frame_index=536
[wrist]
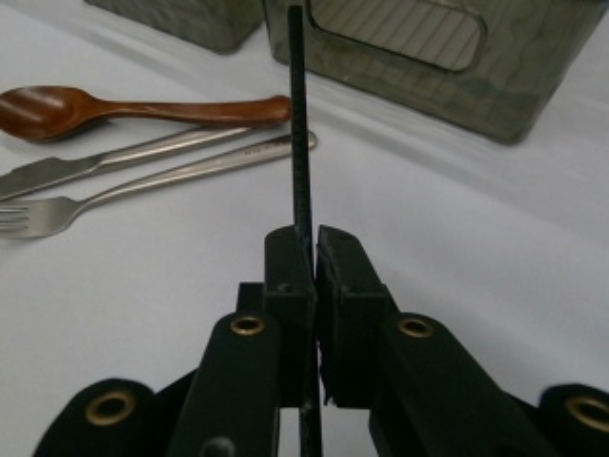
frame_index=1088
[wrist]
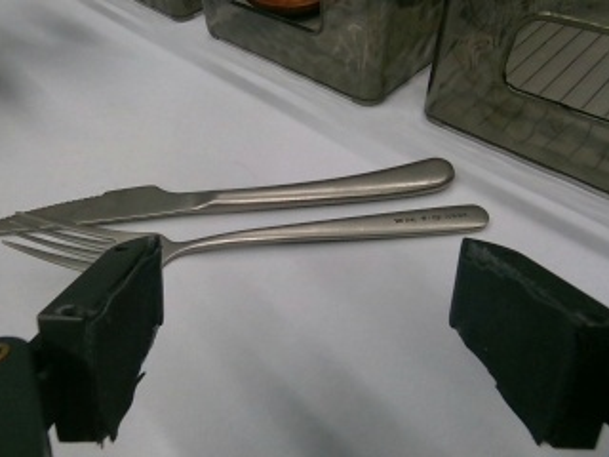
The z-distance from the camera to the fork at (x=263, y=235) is 17.3 cm.
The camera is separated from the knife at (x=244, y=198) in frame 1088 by 18.4 cm.
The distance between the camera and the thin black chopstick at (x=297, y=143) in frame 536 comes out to 12.5 cm.
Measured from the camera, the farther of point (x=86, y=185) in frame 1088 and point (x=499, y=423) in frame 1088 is point (x=86, y=185) in frame 1088.
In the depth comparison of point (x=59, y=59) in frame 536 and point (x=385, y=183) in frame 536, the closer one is point (x=385, y=183) in frame 536.
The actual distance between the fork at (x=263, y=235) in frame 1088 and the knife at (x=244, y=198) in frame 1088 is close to 2.2 cm.
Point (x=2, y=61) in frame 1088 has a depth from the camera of 29.8 cm.
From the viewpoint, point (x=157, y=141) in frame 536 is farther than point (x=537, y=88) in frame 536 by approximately 4.0 cm.
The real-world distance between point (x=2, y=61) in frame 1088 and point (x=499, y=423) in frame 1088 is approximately 38.6 cm.
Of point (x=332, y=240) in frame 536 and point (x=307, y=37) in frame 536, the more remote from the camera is point (x=307, y=37) in frame 536.
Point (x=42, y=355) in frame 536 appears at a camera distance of 17.1 cm.
